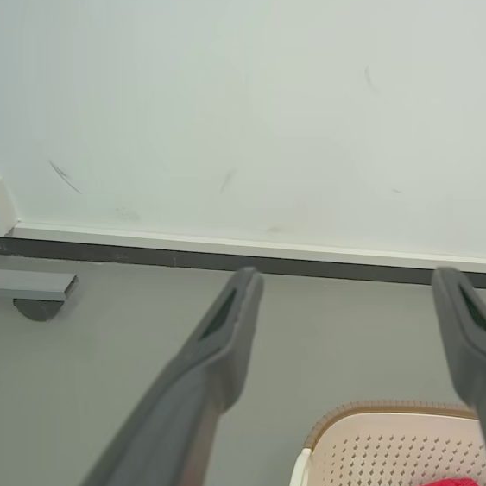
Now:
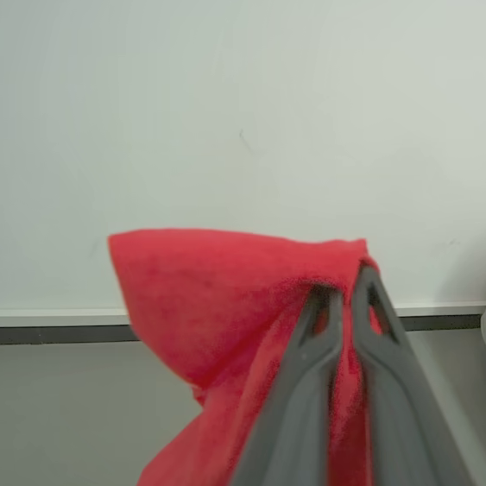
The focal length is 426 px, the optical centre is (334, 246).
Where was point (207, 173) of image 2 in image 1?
[331, 111]
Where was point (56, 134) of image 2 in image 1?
[201, 69]
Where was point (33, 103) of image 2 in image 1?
[184, 39]
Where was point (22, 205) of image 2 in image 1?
[168, 136]
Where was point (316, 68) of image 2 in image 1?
[448, 2]
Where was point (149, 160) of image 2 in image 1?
[280, 96]
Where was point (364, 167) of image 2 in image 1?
out of view
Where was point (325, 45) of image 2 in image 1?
out of view
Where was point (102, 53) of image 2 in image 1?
out of view
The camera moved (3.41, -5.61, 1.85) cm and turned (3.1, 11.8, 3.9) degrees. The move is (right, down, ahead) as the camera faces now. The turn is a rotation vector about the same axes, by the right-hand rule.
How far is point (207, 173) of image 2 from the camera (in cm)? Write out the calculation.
Same point in image 1: (331, 111)
Lens distortion: small
Corrected for the turn = (331, 111) rotated by (-3.1, -11.8, -3.9) degrees = (234, 137)
Parallax in y = 137 − 173 = -36 px
Pixels from centre = 137 − 246 = -109 px
Depth = (focal length × move down − pixels from centre × move ahead) / parallax = (426 × (-5.61) − (-109) × 1.85) / (-36) = (-2389.86 − (-201.65)) / (-36) = -2188.21 / (-36) = 60.8 cm
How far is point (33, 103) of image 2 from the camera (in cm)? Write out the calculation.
Same point in image 1: (184, 39)
Lens distortion: too large to triangulate
Estimated depth ≈ 51.0 cm
